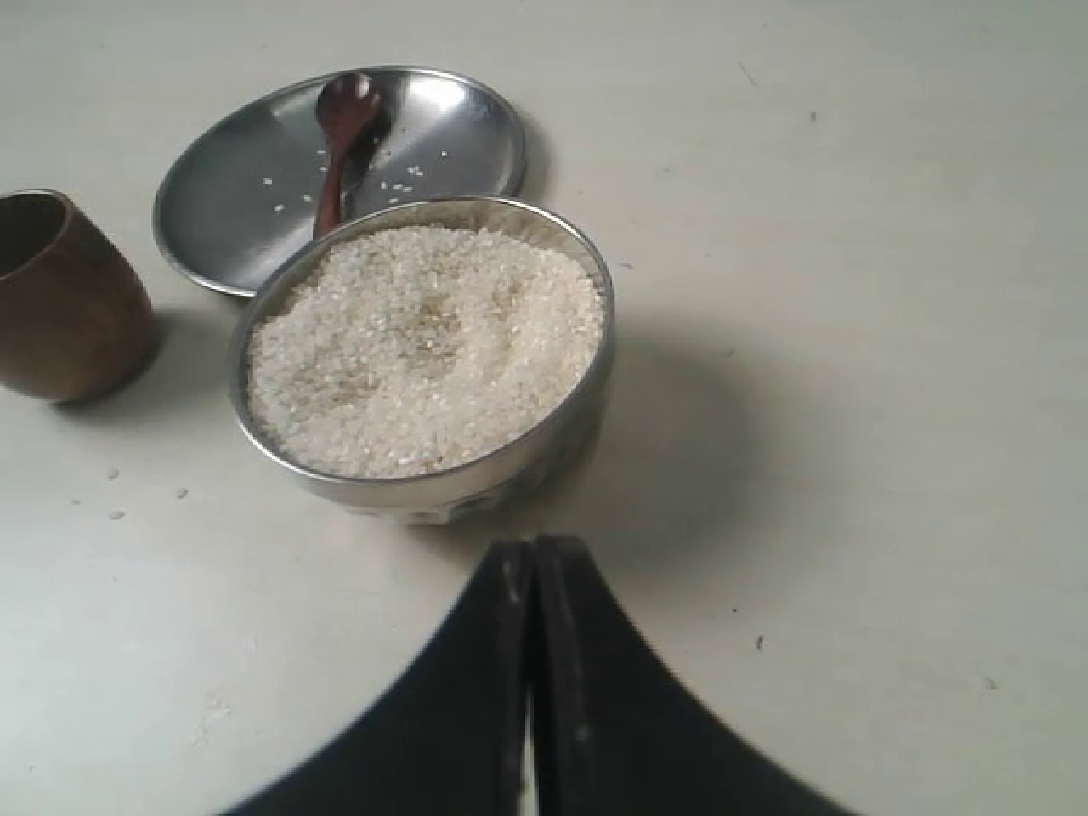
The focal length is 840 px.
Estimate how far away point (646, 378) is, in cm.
34.6
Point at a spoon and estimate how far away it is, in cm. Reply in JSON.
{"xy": [349, 102], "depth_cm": 49.5}
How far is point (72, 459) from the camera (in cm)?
36.8
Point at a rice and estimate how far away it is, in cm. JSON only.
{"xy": [429, 344], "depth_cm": 31.4}
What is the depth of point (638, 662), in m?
0.083
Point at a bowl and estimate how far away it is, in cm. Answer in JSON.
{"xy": [512, 471], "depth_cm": 26.2}
